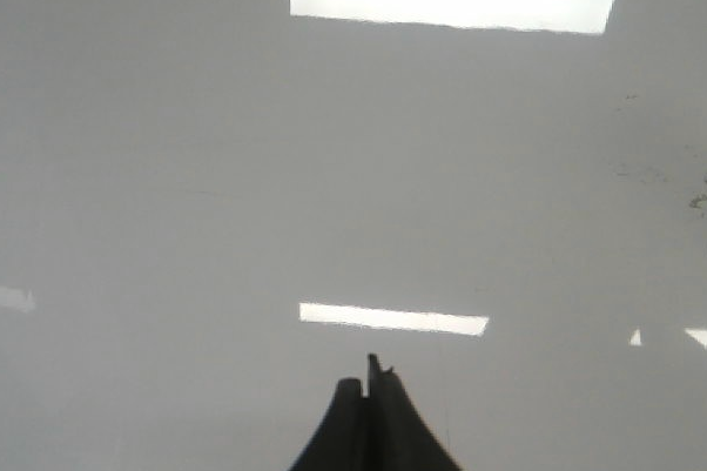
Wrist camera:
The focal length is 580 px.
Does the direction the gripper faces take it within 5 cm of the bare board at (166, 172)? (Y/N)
N
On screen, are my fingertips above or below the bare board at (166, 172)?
In the image, the fingertips are below the bare board at (166, 172).
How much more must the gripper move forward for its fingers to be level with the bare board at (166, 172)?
28.9 cm more.
